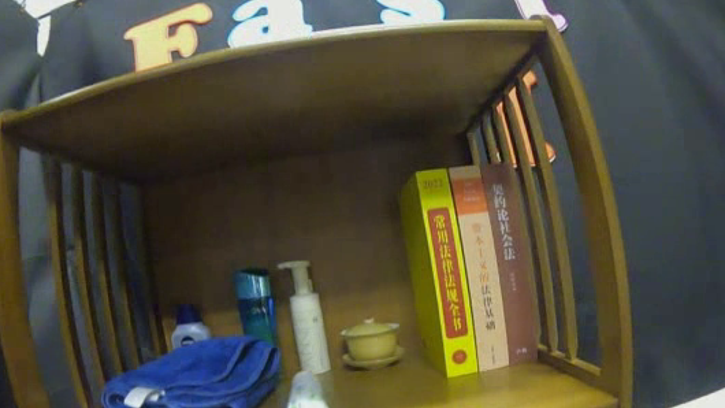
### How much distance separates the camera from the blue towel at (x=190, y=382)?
41.0 cm

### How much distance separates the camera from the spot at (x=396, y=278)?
63.1 cm

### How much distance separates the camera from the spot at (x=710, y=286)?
98.7 cm

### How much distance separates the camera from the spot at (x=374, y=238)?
64.4 cm

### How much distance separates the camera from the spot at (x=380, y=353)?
56.0 cm

